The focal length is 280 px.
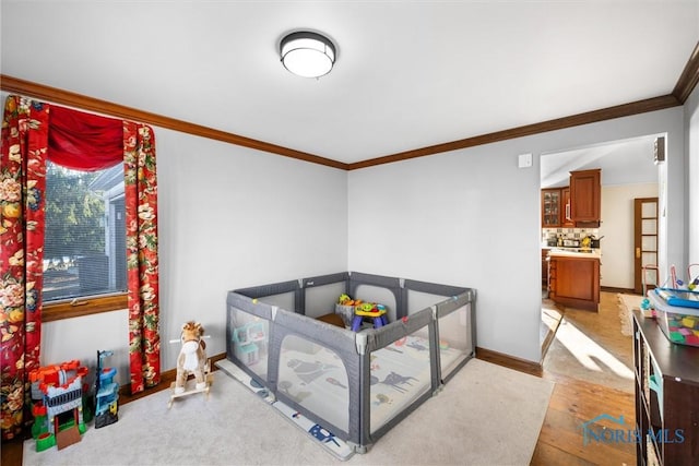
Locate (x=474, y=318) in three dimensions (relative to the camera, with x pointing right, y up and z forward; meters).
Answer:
(1.34, -0.92, 3.00)

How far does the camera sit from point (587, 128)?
243cm

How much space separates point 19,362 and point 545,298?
22.2 feet

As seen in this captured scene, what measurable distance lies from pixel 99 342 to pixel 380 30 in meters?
2.94

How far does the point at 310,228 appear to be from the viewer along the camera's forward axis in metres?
3.75

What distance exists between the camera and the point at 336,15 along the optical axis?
1292 mm

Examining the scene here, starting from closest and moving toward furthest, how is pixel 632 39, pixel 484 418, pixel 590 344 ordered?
1. pixel 632 39
2. pixel 484 418
3. pixel 590 344

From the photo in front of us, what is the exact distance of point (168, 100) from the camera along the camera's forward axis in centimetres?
216

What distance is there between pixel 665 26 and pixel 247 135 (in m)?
3.09

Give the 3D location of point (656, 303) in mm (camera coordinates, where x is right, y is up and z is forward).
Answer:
(1345, -311, 1222)

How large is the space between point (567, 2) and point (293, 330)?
2391 mm

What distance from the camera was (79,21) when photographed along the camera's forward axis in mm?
1343

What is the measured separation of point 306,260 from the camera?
12.1 feet

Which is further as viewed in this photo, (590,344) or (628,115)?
(590,344)

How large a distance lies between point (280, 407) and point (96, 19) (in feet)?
8.40

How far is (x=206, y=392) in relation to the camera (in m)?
2.28

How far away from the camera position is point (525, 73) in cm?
178

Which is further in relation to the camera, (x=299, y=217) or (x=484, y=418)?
(x=299, y=217)

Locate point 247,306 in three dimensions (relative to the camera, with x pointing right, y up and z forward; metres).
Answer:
(-0.94, -0.67, 2.56)

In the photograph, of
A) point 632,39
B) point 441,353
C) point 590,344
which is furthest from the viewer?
point 590,344

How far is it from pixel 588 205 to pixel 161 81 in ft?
21.5

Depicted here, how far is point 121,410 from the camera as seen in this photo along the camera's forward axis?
6.85 ft

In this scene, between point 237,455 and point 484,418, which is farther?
point 484,418
